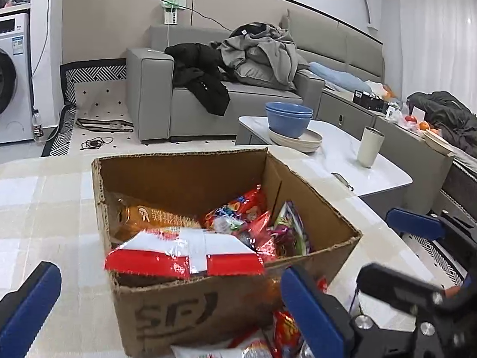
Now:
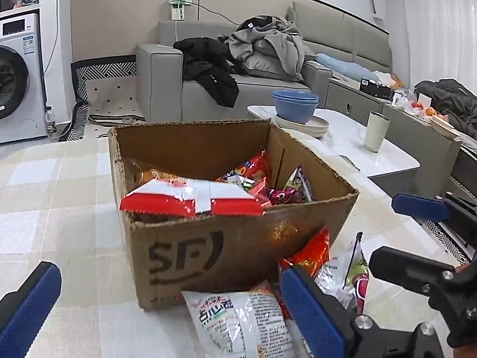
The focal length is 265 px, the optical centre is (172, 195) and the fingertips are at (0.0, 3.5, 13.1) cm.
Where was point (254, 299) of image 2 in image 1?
[247, 355]
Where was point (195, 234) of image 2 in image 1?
[187, 295]
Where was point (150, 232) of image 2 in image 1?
[136, 296]
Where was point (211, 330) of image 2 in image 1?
out of view
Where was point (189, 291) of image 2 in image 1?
[179, 346]
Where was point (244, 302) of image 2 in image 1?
out of view
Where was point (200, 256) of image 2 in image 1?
[192, 314]
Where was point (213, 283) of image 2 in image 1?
[206, 333]
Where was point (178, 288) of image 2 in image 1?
[167, 341]
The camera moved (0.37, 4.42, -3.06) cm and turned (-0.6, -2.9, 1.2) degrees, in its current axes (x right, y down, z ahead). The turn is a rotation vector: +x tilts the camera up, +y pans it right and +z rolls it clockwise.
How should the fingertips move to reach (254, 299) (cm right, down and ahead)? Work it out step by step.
In image 1: (247, 355)
Lens distortion: too large to triangulate
Depth by eye ≈ 23.3 cm
Right of the camera ≈ 7.9 cm
Down from the camera ≈ 10.0 cm
From the fingertips = (right, down, depth) − fingertips = (7.9, 10.0, 23.3) − (0.0, 3.5, 13.1) = (7.9, 6.5, 10.2) cm
Between the fingers? no
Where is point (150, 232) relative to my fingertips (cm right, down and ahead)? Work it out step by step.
In image 1: (136, 296)
Lens distortion: too large to triangulate
Depth by eye ≈ 19.4 cm
Right of the camera = (x − centre x) × depth / focal length = (150 − 172) × 19.4 / 265 = -1.6 cm
Down from the camera = (y − centre y) × depth / focal length = (232 − 195) × 19.4 / 265 = 2.7 cm
From the fingertips = (right, down, depth) − fingertips = (-1.6, 2.7, 19.4) − (0.0, 3.5, 13.1) = (-1.6, -0.8, 6.3) cm
Between the fingers? no
